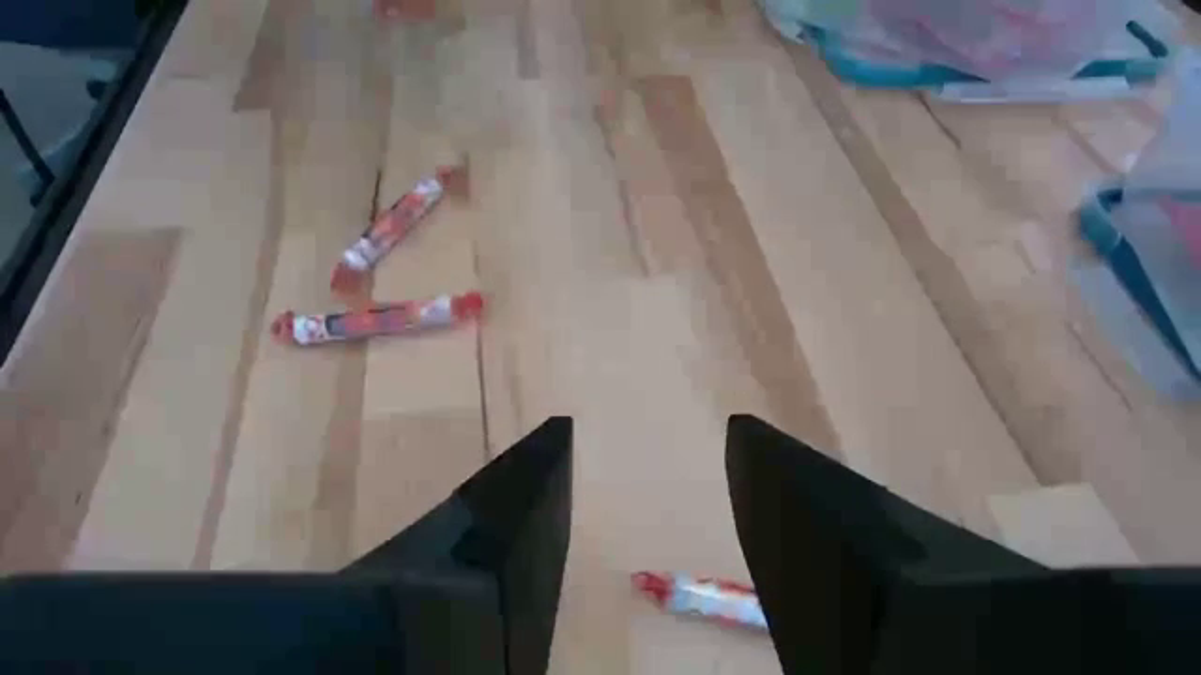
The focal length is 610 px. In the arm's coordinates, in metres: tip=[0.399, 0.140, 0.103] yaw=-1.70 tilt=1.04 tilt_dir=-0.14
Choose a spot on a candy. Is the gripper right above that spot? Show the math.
Candy: at (710, 599)
Spot straight below the gripper: (627, 609)
Error right in the picture ≈ 0.025 m
Error up in the picture ≈ 0.001 m
Picture right, in the arm's axes = (cos(yaw), sin(yaw)) = (cos(-1.70), sin(-1.70)) = (-0.129, -0.992)
Picture up, in the arm's axes = (-sin(yaw), cos(yaw)) = (0.992, -0.129)
Move = error right × picture right + error up × picture up = 0.025 × (-0.129, -0.992) + 0.001 × (0.992, -0.129) = (-0.002, -0.025) m
New position = tip + move = (0.399, 0.140) + (-0.002, -0.025) = (0.397, 0.115) m
Length of the move = √((-0.002)² + (-0.025)²) = 0.025 m
Lined up (within 0.02 m)? 0.025 ≥ 0.02, so no
